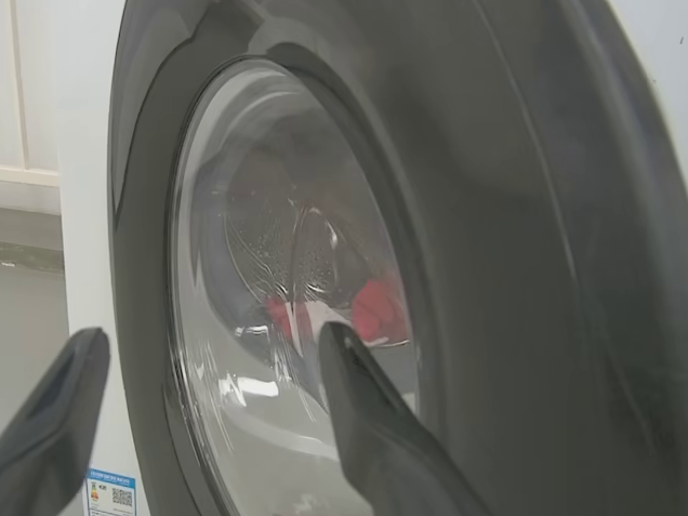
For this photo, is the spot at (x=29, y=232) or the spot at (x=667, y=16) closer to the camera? The spot at (x=667, y=16).
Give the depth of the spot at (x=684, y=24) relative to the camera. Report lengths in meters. 0.43 m.
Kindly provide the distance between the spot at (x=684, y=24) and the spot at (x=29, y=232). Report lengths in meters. 1.49 m.
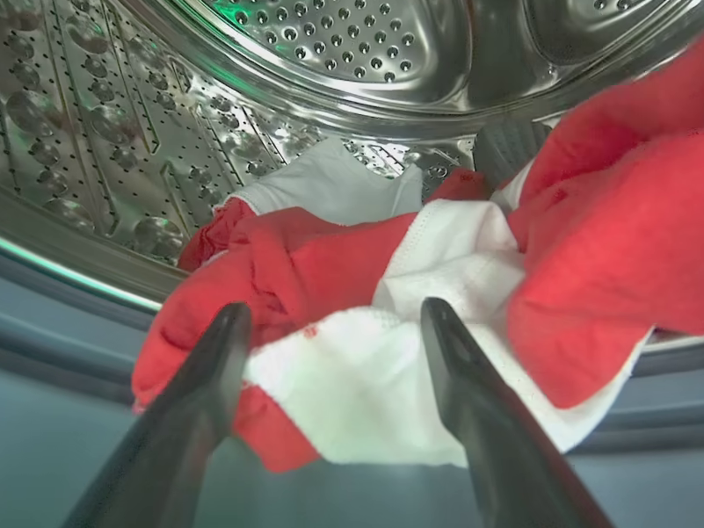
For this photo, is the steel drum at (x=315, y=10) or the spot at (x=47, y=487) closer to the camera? The spot at (x=47, y=487).
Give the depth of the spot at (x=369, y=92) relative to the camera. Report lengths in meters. 0.38 m.
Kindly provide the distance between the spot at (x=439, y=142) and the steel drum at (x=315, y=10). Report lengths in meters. 0.15 m.
